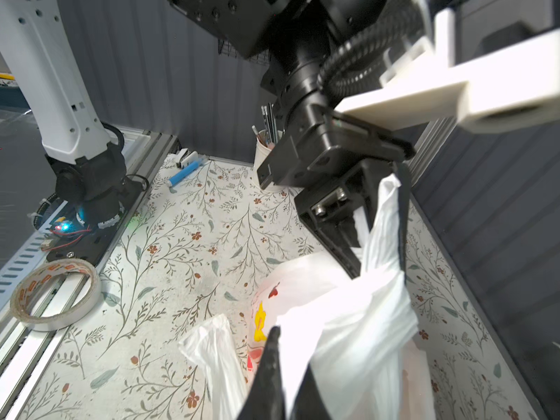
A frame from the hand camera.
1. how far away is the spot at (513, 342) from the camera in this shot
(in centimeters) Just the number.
43
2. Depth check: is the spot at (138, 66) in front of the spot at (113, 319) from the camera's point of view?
No.
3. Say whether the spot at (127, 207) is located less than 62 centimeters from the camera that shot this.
Yes.
